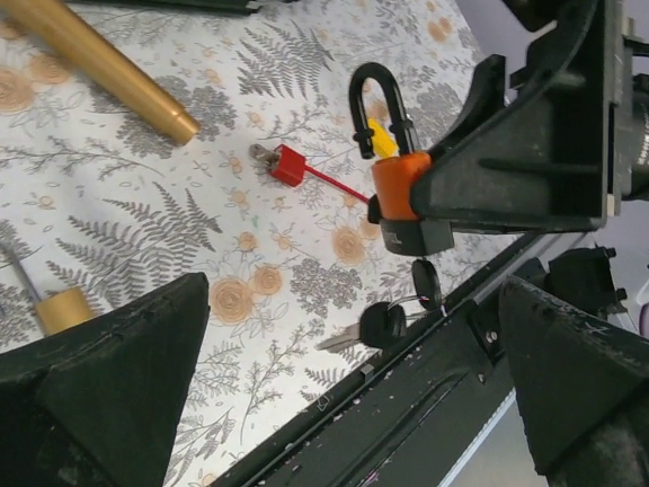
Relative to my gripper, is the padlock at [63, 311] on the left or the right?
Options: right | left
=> left
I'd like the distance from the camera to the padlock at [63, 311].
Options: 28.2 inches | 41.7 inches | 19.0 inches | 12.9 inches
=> 12.9 inches
